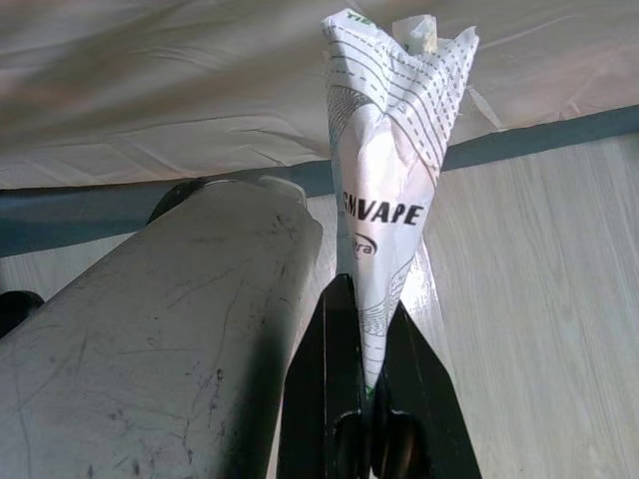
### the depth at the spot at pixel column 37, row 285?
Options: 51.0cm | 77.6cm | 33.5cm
51.0cm

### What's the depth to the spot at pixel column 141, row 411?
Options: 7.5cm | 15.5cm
7.5cm

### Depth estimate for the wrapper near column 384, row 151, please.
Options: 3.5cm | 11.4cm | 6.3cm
6.3cm

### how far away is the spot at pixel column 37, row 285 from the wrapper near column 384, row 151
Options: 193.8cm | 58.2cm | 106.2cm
58.2cm

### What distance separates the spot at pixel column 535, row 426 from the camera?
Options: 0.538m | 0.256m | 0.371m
0.538m

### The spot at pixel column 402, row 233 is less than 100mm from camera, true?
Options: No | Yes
Yes

